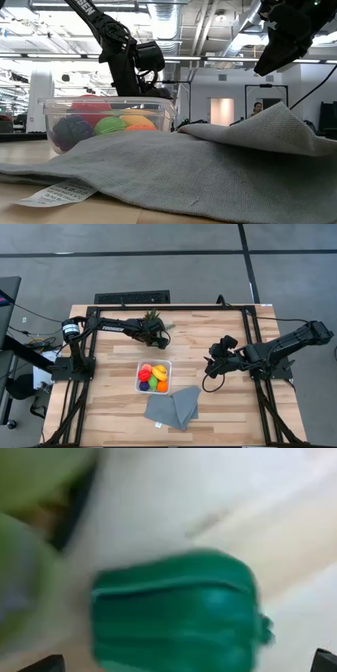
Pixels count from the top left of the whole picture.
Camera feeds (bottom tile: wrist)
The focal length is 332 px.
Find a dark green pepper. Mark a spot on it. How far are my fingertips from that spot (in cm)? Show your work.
Where the fingertips would meet: at (186, 667), depth: about 11.0 cm
Dark green pepper: at (177, 627), depth: about 9.4 cm
Forward = object depth - fingertip depth = 9.4 - 11.0 = -1.6 cm
Right of the fingertips: about -0.4 cm
Down from the fingertips: about -1.4 cm
Straight-line distance = sqrt(forward^2 + right^2 + down^2) = sqrt((-1.6)^2 + (-0.4)^2 + (-1.4)^2) = 2.2 cm
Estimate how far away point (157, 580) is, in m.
0.100
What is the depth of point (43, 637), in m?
0.118
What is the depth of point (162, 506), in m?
0.123
